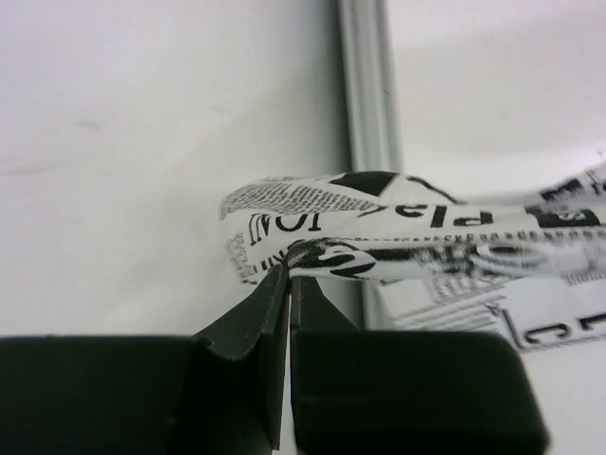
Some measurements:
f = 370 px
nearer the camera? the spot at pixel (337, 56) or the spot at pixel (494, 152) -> spot at pixel (494, 152)
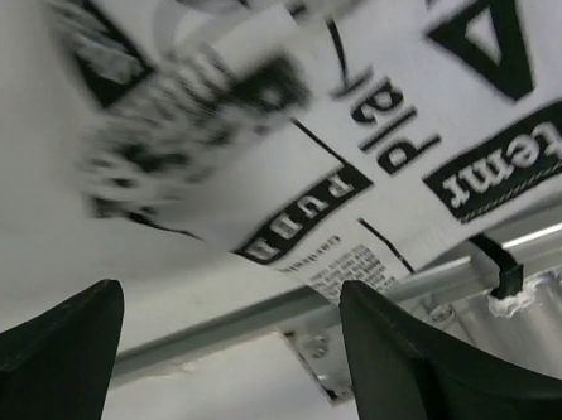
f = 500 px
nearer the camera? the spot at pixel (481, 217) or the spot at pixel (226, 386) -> spot at pixel (481, 217)
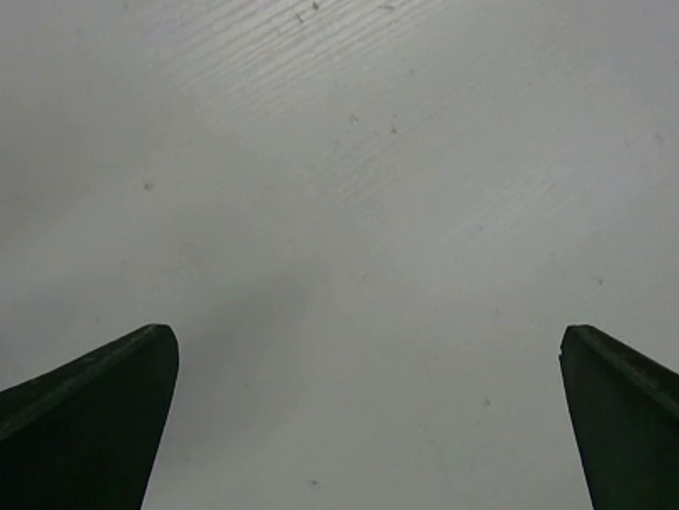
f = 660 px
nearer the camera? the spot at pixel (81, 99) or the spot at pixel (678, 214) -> spot at pixel (81, 99)
